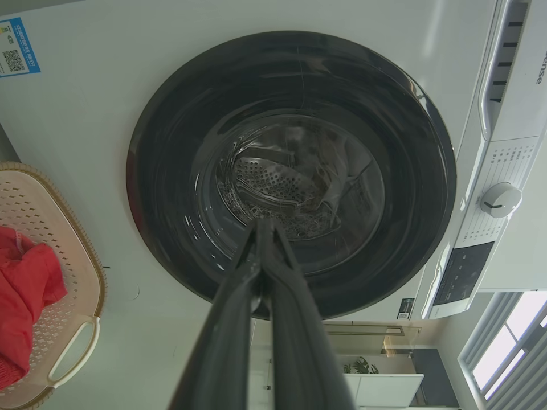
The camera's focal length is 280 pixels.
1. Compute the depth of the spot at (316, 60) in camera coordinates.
approximately 0.330 meters
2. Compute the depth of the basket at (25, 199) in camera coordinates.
approximately 0.372 meters
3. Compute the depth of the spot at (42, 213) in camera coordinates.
approximately 0.387 meters
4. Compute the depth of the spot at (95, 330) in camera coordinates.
approximately 0.426 meters
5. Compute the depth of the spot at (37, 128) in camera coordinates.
approximately 0.403 meters
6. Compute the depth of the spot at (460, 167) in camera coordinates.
approximately 0.416 meters
